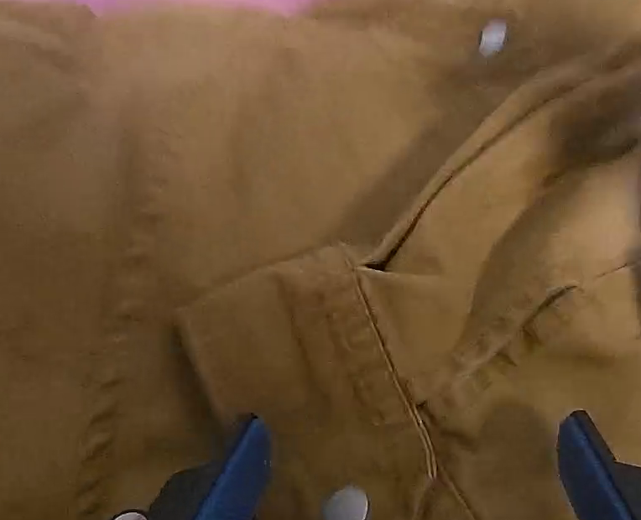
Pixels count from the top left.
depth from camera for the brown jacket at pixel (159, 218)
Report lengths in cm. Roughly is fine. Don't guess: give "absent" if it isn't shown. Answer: 14 centimetres
